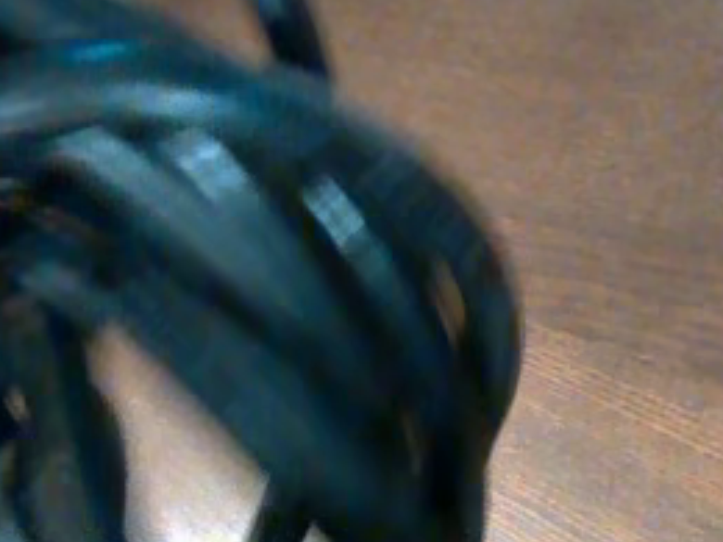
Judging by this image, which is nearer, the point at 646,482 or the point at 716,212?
the point at 646,482

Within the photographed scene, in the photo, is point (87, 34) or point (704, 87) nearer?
point (87, 34)

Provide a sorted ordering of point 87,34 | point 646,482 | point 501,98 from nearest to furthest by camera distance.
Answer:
point 87,34, point 646,482, point 501,98

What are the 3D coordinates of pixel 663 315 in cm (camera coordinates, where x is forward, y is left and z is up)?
(29.8, -10.4, -1.5)

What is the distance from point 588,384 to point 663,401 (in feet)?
0.100

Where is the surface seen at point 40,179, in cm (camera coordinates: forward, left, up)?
(8.0, 2.5, 0.7)

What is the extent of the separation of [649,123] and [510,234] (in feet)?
0.229

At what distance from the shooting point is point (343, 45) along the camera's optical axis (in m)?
0.512

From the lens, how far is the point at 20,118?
7.7 cm

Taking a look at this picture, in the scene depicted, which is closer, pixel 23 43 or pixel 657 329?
pixel 23 43

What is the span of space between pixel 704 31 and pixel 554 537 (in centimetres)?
20.0

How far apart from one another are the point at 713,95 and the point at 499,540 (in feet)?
0.591

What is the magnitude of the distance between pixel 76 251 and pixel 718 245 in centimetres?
25.8

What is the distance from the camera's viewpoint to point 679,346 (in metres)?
0.289

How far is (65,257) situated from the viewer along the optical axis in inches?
3.26

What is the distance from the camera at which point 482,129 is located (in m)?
0.405

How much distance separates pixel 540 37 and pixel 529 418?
0.180 meters

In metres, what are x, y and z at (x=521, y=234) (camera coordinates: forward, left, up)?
(0.361, -0.065, 0.014)

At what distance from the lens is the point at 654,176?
32.6cm

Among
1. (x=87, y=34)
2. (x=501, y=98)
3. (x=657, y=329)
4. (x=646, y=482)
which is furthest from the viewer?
(x=501, y=98)

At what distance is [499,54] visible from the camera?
16.44 inches

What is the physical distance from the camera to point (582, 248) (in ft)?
1.102

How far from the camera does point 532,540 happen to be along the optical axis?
29.6 centimetres
